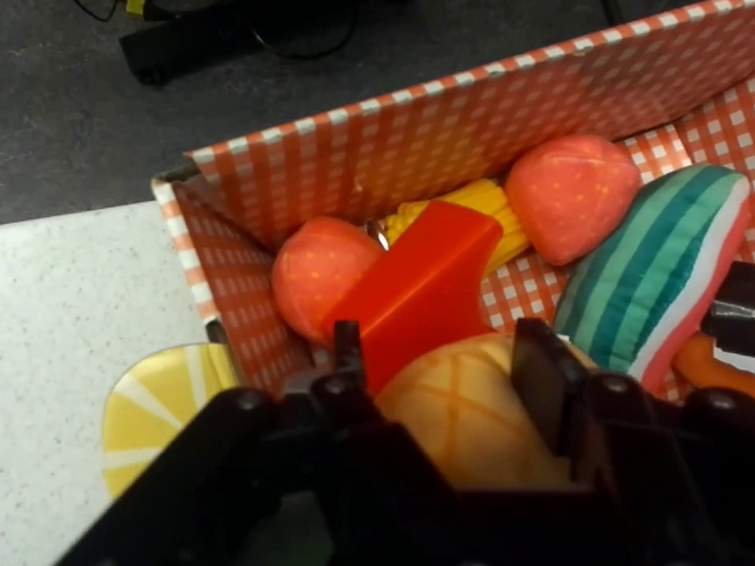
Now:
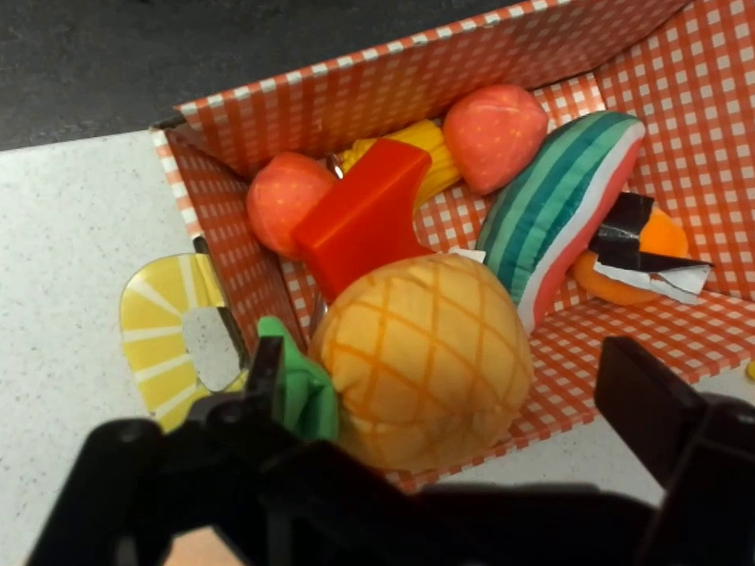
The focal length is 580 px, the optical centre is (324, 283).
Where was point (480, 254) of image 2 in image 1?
[563, 338]
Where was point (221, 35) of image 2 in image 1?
[235, 120]
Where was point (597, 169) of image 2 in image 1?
[707, 231]
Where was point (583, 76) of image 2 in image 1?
[662, 128]
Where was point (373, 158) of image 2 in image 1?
[429, 221]
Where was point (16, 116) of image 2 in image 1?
[27, 203]
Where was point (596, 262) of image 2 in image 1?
[715, 348]
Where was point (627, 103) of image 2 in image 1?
[722, 156]
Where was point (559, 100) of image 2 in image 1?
[637, 156]
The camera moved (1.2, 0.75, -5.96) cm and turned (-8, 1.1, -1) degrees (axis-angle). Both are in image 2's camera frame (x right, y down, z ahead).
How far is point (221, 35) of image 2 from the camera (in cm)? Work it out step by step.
Same point in image 1: (235, 120)
Lens distortion: small
Without the rotation = (235, 120) rotated by (8, -1.1, 1) degrees = (222, 26)
Disparity in y = 26 − 35 = -9 px, too small to triangulate
Estimated depth ≈ 115.2 cm
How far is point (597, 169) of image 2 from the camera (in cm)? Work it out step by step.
Same point in image 1: (707, 231)
Lens distortion: small
Without the rotation = (707, 231) rotated by (8, -1.1, 1) degrees = (701, 156)
Disparity in x = 701 − 597 = 104 px
Pixels from centre = 701 − 324 = 377 px
Depth = (focal length × move right − pixels from centre × move ahead) / disparity = (580 × 1.2 − 377 × (-5.96)) / 104 = (696 − (-2246.92)) / 104 = 2942.92 / 104 = 28.3 cm
